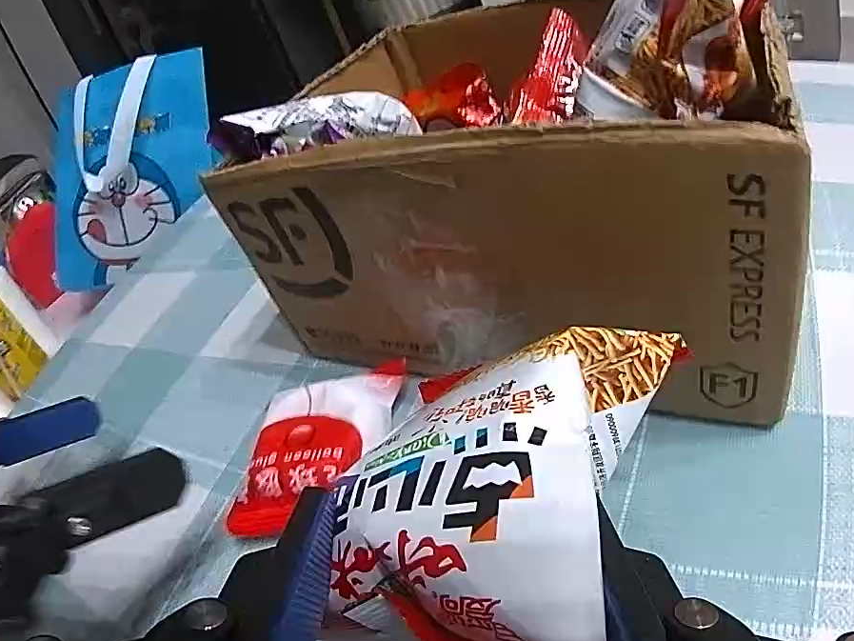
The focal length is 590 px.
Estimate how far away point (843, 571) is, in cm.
13.0
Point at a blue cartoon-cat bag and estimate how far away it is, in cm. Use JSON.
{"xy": [132, 154], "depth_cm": 52.1}
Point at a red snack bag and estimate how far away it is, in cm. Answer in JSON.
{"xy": [317, 430], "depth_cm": 20.5}
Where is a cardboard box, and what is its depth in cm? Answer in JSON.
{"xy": [449, 249], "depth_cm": 17.2}
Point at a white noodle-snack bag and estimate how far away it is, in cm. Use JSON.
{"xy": [466, 519], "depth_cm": 9.6}
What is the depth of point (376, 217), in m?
0.175
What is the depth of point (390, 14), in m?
1.570
